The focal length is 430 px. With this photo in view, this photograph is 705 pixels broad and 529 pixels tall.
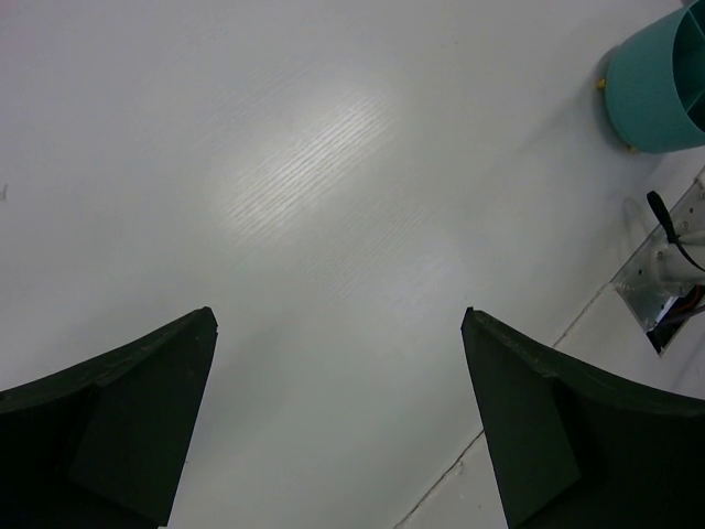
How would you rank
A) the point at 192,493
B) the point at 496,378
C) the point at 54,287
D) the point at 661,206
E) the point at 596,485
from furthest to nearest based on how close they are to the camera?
the point at 661,206, the point at 192,493, the point at 54,287, the point at 496,378, the point at 596,485

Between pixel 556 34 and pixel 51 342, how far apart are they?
0.594 m

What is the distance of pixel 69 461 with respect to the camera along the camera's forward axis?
2.97 inches

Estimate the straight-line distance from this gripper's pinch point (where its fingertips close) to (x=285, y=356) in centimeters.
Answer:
26.3

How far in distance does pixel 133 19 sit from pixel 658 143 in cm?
54.5

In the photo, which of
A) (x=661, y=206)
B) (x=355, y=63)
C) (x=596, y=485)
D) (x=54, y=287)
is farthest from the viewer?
(x=661, y=206)

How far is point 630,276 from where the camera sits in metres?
0.528

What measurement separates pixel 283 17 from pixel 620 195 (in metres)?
0.440

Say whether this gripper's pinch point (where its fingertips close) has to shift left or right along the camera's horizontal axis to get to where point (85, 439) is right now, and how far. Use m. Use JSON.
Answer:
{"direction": "left", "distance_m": 0.044}

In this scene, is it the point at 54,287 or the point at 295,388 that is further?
the point at 295,388

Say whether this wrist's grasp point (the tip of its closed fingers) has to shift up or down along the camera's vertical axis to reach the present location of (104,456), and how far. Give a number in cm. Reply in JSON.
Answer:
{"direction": "down", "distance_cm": 2.0}

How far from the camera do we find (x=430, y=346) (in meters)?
0.446

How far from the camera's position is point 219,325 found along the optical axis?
37.8 cm

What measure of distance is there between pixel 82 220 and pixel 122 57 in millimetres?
137

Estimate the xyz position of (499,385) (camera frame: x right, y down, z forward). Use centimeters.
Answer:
(3.7, 3.1, 11.2)

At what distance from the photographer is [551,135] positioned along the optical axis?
49.3cm

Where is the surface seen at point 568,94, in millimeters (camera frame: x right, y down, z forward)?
(248, -199, 500)

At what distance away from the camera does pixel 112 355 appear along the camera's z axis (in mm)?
102

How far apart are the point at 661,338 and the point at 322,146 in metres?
0.496

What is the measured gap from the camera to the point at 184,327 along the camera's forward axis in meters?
0.126

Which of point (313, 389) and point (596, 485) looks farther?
point (313, 389)

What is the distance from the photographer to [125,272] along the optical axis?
13.88 inches

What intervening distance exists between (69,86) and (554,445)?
0.408 meters

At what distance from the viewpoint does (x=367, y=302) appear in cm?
42.2

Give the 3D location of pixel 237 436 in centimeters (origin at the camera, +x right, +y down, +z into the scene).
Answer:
(-10.7, 15.4, 38.4)

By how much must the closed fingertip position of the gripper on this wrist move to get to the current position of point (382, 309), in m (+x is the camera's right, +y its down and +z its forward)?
(0.032, 0.025, 0.279)
